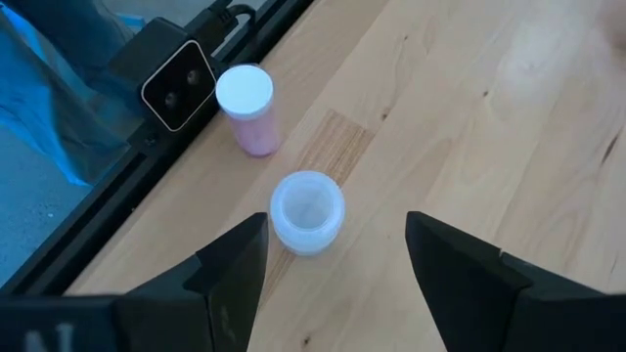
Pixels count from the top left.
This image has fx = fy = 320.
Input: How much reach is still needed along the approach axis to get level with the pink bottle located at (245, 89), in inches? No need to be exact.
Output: 2 inches.
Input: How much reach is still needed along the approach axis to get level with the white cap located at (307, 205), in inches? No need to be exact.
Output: 1 inch.
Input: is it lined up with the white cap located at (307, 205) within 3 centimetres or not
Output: Yes.
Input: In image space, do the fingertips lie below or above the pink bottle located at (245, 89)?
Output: Below.
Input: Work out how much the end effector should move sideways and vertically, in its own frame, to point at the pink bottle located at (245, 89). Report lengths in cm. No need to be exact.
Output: 4 centimetres left, then 4 centimetres up.
